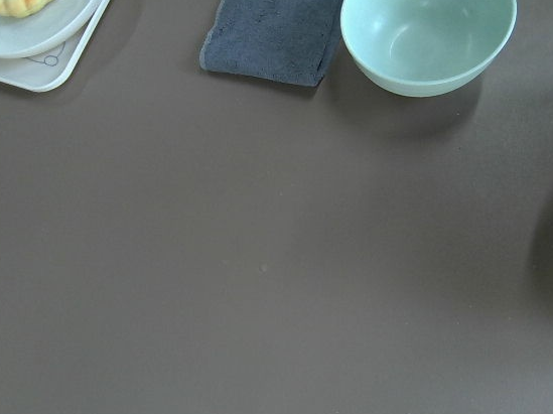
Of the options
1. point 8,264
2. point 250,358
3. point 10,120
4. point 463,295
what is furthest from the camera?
point 10,120

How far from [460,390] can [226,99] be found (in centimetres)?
32.3

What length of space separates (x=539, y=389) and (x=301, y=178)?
9.52 inches

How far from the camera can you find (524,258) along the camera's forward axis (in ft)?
1.140

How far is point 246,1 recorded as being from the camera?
0.472m

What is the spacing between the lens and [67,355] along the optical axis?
0.410 meters

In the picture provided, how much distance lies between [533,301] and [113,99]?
42.6cm

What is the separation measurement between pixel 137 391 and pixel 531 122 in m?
0.393

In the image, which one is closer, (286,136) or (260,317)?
(260,317)

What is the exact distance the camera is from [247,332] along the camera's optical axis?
38.0 centimetres

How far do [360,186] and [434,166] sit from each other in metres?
0.064

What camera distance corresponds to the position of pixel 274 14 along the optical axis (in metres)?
0.459

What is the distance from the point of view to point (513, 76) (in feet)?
1.288

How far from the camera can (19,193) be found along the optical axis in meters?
0.475

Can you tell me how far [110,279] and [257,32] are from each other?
0.271 metres

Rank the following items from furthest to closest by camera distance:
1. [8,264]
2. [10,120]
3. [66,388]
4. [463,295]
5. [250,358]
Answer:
[10,120] → [8,264] → [66,388] → [250,358] → [463,295]

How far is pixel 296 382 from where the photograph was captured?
35.9 centimetres

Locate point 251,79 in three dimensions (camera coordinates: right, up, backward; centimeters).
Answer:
(-2.4, 12.3, -45.3)

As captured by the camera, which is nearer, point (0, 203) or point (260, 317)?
point (260, 317)

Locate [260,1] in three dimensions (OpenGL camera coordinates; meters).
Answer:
(-0.016, 0.204, -0.468)

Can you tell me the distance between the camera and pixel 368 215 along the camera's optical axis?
386 millimetres

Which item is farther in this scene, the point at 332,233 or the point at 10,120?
the point at 10,120

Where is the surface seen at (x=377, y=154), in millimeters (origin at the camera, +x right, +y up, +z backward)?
(87, 45, -400)
